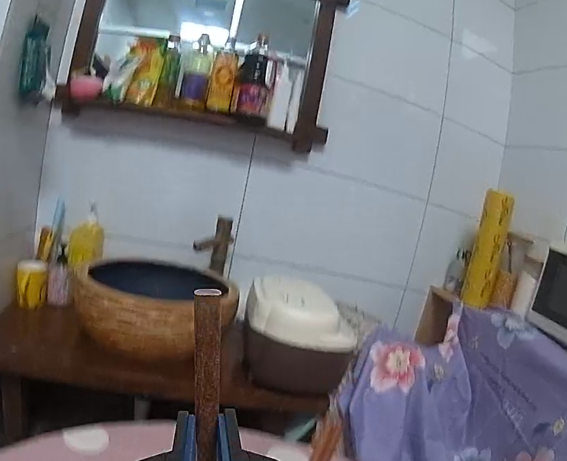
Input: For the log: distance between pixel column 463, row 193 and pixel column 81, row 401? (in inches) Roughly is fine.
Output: 54in
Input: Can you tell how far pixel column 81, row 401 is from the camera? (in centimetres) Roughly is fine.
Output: 90cm
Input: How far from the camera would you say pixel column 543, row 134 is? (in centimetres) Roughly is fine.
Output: 124cm
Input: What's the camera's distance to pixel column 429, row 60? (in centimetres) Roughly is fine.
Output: 131cm
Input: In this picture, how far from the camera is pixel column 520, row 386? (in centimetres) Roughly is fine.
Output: 91cm
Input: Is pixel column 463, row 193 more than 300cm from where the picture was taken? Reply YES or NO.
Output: NO
